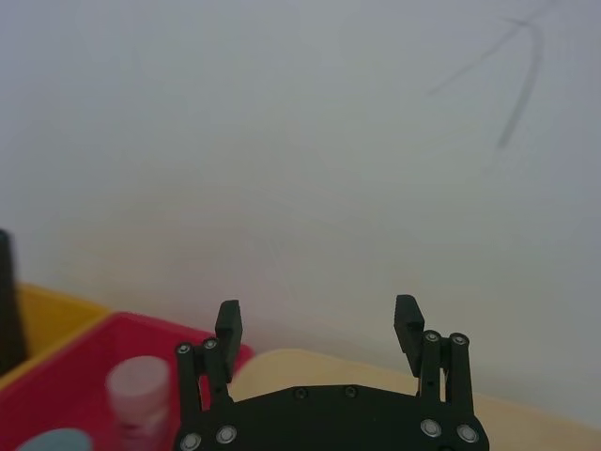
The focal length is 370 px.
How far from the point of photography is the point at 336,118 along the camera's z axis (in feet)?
1.249

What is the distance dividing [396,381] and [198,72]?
1.272ft

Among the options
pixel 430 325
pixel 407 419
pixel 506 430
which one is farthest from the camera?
pixel 430 325

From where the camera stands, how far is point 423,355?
0.459ft

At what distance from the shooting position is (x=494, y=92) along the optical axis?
1.120 feet

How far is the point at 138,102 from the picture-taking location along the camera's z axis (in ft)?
1.407

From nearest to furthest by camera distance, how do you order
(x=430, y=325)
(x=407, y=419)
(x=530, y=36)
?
(x=407, y=419), (x=530, y=36), (x=430, y=325)

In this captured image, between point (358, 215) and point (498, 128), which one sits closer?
point (498, 128)

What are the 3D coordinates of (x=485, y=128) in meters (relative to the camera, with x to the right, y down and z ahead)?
(0.176, -0.092, 0.351)

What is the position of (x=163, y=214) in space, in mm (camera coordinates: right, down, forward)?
(-171, -13, 462)

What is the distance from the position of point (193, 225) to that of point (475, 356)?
0.363 metres

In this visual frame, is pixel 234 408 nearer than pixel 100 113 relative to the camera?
Yes

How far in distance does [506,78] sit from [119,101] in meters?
0.414

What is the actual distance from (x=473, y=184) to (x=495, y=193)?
0.073ft

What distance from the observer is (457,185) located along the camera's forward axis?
0.370 meters

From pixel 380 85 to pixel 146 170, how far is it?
0.290 metres

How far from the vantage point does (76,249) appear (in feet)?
1.684

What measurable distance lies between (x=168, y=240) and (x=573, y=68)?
0.462m

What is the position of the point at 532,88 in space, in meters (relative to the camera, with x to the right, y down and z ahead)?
(0.211, -0.124, 0.333)

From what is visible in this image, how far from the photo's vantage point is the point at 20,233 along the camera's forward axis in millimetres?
531

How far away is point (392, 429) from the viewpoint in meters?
0.099

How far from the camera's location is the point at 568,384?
399 mm

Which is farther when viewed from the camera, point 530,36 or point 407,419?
point 530,36
